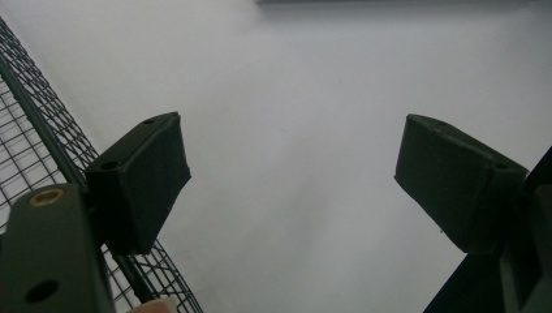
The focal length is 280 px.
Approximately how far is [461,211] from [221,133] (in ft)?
0.500

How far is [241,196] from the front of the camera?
0.178 metres

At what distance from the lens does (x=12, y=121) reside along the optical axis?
192mm

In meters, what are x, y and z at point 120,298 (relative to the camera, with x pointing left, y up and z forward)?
(0.081, -0.073, 0.145)

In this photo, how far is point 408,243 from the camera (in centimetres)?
17.1

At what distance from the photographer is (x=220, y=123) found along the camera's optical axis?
20.0 centimetres

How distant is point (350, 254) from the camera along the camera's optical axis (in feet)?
0.545

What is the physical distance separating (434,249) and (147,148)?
0.170m

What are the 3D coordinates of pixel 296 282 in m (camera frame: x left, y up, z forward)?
(-0.011, -0.070, 0.158)

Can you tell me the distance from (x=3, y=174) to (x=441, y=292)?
0.274m

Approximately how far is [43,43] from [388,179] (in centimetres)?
28.3

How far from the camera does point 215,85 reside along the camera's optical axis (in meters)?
0.215

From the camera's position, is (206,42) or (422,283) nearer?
(422,283)

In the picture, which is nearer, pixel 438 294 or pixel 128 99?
pixel 438 294

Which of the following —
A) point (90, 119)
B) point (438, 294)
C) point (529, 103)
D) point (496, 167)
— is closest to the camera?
point (496, 167)

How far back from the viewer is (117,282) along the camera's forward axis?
5.83 inches

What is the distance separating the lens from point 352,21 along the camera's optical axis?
0.841 ft

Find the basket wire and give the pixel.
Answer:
[39,131]
